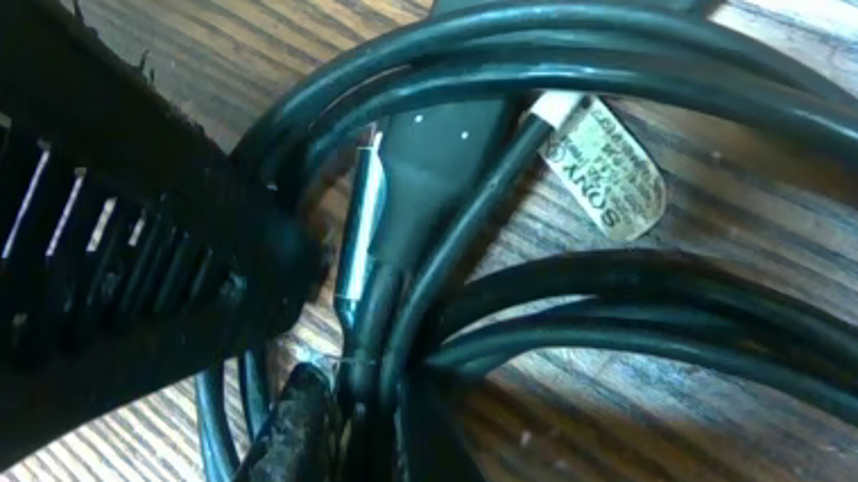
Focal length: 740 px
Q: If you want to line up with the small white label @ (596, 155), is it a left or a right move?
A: right
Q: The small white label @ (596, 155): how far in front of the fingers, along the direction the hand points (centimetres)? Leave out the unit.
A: 1.0
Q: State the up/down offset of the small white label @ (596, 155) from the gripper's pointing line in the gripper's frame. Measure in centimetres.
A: 3.1 up
